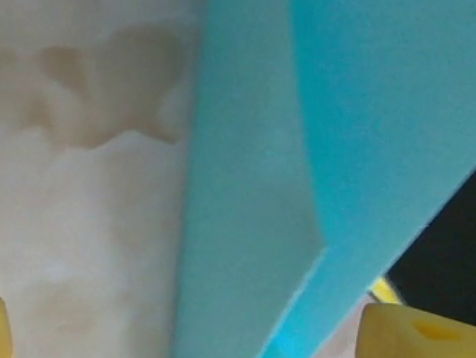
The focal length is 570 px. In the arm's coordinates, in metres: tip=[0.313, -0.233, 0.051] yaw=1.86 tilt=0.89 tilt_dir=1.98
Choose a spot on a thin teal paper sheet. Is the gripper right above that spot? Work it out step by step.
Thin teal paper sheet: pixel (385, 22)
Where the gripper would land: (45, 248)
Offset right in the picture ≈ 0.055 m
Offset up in the picture ≈ 0.044 m
Picture right, in the arm's axes = (cos(yaw), sin(yaw)) = (cos(1.86), sin(1.86)) = (-0.285, 0.958)
Picture up, in the arm's axes = (-sin(yaw), cos(yaw)) = (-0.958, -0.285)
Move = offset right × picture right + offset up × picture up = 0.055 × (-0.285, 0.958) + 0.044 × (-0.958, -0.285) = (-0.058, 0.040) m
Goal = tip + move = (0.313, -0.233) + (-0.058, 0.040) = (0.255, -0.193) m
Distance to move = √((-0.058)² + 0.040²) = 0.070 m
Lined up (within 0.02 m)? 0.070 ≥ 0.02, so no
